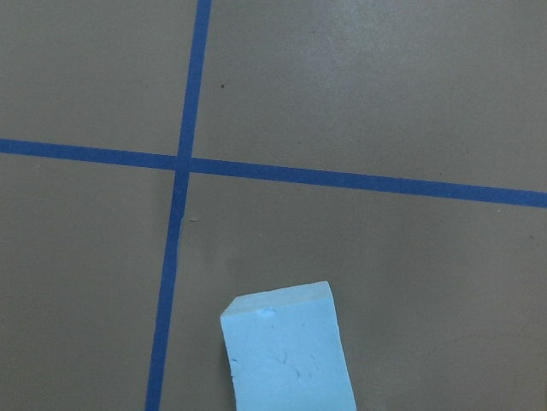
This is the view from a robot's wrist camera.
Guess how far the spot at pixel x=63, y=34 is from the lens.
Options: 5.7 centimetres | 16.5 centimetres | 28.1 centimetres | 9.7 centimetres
28.1 centimetres
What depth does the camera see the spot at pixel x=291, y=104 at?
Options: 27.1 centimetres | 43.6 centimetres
27.1 centimetres
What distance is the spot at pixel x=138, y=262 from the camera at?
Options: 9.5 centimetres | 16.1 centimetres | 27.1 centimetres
27.1 centimetres
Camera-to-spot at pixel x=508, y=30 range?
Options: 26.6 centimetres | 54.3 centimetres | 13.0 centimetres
26.6 centimetres
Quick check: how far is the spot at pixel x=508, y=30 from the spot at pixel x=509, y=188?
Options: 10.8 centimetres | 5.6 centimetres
10.8 centimetres
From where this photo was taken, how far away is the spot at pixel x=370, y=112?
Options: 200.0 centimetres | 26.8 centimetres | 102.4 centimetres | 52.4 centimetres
26.8 centimetres
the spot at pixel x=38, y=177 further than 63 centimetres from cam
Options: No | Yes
No
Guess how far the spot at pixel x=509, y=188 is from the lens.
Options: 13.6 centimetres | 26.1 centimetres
26.1 centimetres
